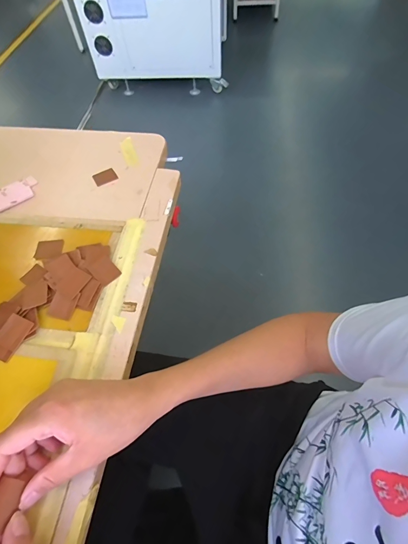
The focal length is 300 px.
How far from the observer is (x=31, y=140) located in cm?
60.0

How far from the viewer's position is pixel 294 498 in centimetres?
32.3

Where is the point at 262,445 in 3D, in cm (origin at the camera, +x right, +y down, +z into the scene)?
(8.8, 26.3, 45.8)

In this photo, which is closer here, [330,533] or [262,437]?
[330,533]

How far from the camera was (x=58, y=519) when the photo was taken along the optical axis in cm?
28.6

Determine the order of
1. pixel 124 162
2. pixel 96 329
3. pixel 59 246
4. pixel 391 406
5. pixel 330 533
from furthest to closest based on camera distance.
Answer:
1. pixel 124 162
2. pixel 59 246
3. pixel 96 329
4. pixel 330 533
5. pixel 391 406

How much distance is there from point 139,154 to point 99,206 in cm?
14.1

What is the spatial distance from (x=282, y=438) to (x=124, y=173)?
510 millimetres

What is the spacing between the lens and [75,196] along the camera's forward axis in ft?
1.684

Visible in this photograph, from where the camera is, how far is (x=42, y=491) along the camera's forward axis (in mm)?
273

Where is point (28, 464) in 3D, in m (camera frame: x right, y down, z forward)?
(-0.168, 0.185, 0.290)

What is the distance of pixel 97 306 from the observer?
15.72 inches

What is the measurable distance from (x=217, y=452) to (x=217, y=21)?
223.4cm

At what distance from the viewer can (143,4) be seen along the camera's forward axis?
1754mm

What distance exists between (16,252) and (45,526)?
34.2 cm

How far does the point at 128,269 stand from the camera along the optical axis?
430 millimetres

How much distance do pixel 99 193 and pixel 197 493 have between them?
19.44 inches

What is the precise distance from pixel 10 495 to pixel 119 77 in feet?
8.045

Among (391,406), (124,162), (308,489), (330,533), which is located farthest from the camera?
(124,162)

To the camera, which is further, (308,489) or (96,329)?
(96,329)

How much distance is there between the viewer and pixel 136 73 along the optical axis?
208.0 centimetres

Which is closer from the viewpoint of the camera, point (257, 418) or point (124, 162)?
point (257, 418)

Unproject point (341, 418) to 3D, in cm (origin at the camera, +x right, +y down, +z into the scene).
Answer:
(13.4, 14.2, 29.4)
